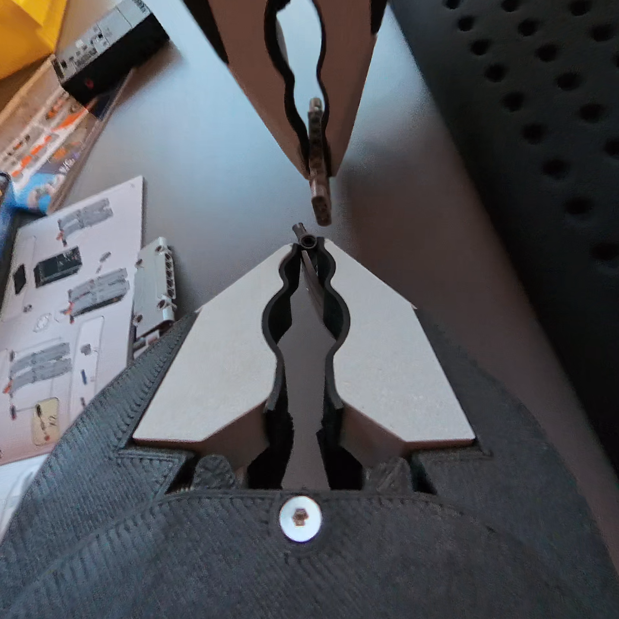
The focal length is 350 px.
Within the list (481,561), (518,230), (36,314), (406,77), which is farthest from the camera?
(36,314)

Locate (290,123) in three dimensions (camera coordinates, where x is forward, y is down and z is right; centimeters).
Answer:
(15.3, -8.7, -0.9)

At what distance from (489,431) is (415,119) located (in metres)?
0.192

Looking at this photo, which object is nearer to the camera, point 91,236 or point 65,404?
point 65,404

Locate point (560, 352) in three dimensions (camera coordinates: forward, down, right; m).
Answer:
(0.141, 0.016, 0.100)

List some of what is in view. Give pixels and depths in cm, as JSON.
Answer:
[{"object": "open instruction booklet", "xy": [67, 311], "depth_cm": 23.6}, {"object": "grey table", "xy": [188, 140], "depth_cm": 25.7}, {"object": "small dark grey pin connector", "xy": [306, 241], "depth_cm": 13.7}, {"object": "beam", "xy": [319, 176], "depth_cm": 16.1}, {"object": "black module", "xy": [112, 46], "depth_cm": 28.7}]

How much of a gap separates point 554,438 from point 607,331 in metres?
0.046

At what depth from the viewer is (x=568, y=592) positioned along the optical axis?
4.7cm

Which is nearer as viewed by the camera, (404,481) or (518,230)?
(404,481)

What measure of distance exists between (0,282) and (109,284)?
4.71 inches

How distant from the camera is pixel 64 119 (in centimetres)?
31.8

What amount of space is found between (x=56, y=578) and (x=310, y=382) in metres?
0.131

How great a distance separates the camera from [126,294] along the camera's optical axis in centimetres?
22.4

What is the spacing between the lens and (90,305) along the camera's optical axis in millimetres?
231

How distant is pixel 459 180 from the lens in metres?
0.179

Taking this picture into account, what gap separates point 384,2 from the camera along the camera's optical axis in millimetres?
120

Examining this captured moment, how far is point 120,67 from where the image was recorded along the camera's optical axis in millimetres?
303

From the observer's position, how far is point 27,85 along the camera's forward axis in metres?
0.360
